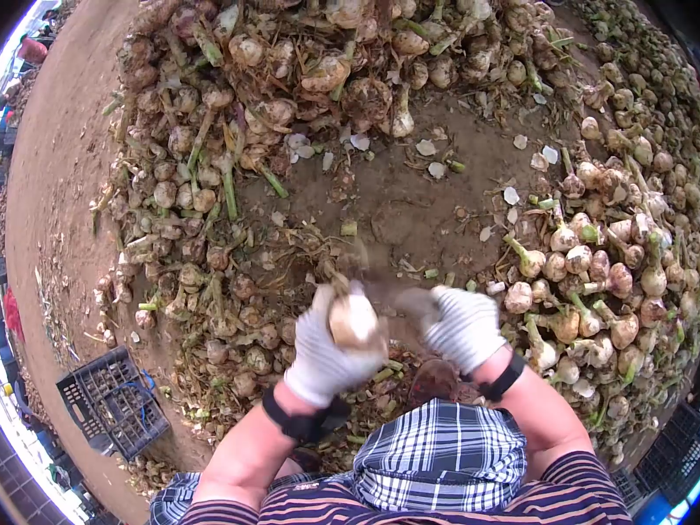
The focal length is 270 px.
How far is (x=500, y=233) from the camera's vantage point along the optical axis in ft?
1.31

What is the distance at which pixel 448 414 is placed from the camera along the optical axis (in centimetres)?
19.1

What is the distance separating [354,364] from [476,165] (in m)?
0.37

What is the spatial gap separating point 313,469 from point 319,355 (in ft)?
1.40

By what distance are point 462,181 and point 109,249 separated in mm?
907

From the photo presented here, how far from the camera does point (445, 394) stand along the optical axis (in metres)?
0.42

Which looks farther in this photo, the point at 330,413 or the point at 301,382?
the point at 330,413

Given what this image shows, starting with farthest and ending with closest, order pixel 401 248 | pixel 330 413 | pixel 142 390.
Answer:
pixel 142 390 > pixel 401 248 > pixel 330 413

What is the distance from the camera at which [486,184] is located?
1.327 ft

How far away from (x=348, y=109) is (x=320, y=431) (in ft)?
1.37

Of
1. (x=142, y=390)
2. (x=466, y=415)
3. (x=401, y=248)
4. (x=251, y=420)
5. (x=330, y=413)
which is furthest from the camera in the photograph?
(x=142, y=390)

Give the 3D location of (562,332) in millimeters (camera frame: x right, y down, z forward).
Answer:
(357, 115, 338)

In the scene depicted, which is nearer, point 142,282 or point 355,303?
point 355,303

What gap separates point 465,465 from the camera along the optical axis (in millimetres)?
135

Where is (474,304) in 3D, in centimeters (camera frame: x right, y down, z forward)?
(14.5, 4.8, 28.8)

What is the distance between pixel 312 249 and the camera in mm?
429

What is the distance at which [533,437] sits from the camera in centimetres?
21.5

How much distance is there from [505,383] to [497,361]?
0.03 m

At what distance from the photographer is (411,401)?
426 millimetres

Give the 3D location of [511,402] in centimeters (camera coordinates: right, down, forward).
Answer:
(18.8, 16.2, 24.2)

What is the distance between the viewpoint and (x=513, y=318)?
425mm

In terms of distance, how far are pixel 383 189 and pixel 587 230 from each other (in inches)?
13.85

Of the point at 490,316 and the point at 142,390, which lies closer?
the point at 490,316
